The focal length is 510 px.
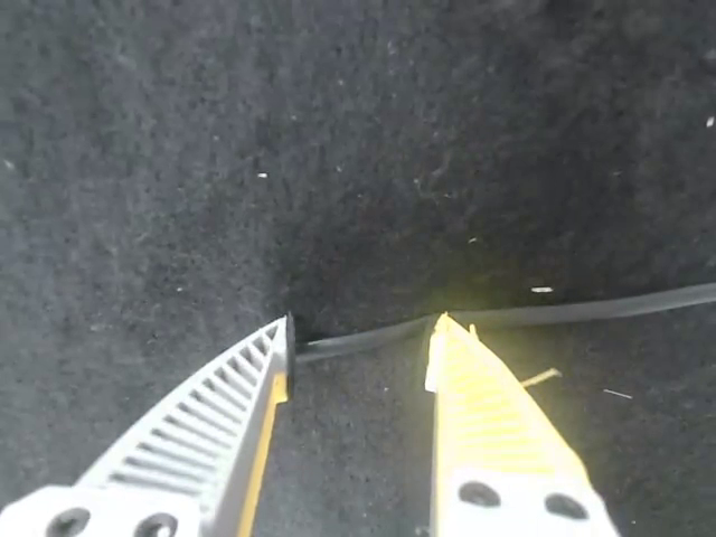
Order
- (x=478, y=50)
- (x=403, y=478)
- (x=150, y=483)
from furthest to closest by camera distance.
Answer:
1. (x=403, y=478)
2. (x=478, y=50)
3. (x=150, y=483)

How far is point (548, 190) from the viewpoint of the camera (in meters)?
0.109

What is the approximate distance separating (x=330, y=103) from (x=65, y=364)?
0.296 feet

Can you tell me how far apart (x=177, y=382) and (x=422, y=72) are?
0.091 meters

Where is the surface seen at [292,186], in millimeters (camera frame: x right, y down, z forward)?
(-11, -16, 107)

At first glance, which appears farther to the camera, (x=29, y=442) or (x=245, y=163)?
(x=29, y=442)

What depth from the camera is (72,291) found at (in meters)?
0.117

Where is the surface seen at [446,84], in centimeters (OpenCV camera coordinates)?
(2.0, -3.4, 9.9)

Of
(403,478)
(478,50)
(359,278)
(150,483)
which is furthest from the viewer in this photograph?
(403,478)

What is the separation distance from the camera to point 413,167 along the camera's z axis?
0.106 meters

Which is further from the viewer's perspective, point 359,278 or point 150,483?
point 359,278

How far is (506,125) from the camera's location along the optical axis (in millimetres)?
103

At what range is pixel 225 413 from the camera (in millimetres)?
92

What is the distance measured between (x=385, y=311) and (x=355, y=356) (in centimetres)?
1.4

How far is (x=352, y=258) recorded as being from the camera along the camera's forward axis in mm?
115

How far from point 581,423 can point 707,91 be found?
82mm

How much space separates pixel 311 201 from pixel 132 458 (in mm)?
58

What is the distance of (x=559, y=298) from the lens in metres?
0.117

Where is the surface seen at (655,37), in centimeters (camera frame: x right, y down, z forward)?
(5.9, -4.2, 9.6)

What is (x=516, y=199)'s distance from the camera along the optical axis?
109 millimetres

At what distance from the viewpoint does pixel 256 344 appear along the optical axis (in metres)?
0.109

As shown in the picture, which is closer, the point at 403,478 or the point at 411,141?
the point at 411,141
